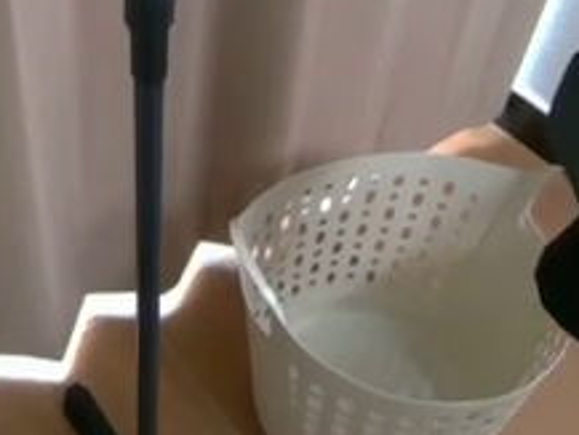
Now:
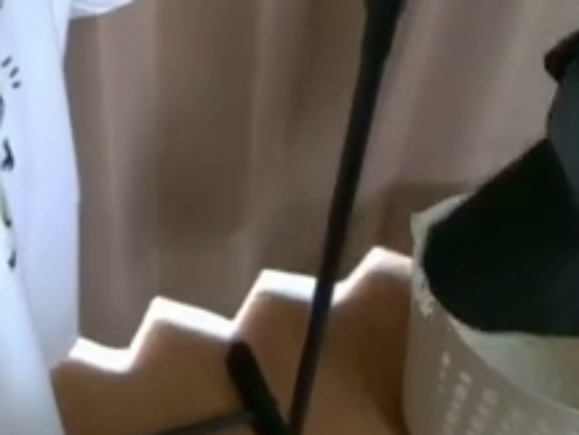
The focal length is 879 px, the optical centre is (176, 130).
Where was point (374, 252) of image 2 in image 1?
[199, 249]
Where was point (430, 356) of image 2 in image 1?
[277, 369]
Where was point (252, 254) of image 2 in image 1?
[69, 281]
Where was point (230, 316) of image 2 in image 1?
[59, 356]
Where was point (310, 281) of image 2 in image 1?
[140, 298]
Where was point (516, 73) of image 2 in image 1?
[311, 43]
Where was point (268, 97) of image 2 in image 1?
[48, 118]
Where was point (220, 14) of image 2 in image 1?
out of view
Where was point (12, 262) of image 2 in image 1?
out of view
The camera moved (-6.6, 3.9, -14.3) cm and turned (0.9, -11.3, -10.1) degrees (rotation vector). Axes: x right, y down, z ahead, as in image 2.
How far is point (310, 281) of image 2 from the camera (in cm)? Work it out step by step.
Same point in image 1: (140, 298)
Lens distortion: small
With the camera's turn undone = (140, 298) rotated by (-0.9, 11.3, 10.1) degrees = (283, 320)
Disparity in y = 320 - 281 = 39 px
Pixels from centre = 320 - 130 = 190 px
Depth = (focal length · move down - pixels from centre · move ahead) / disparity = (879 · 3.9 - 190 · (-14.3)) / 39 = (3428.1 - (-2717)) / 39 = 6145.1 / 39 = 157.6 cm
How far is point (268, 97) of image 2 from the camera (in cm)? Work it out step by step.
Same point in image 1: (48, 118)
Lens distortion: small
With the camera's turn undone = (48, 118) rotated by (-0.9, 11.3, 10.1) degrees = (224, 125)
Disparity in x = 224 - 268 = -44 px
Pixels from centre = 224 - 176 = 48 px
Depth = (focal length · move right - pixels from centre · move ahead) / disparity = (879 · (-6.6) - 48 · (-14.3)) / (-44) = (-5801.4 - (-686.4)) / (-44) = -5115 / (-44) = 116.2 cm
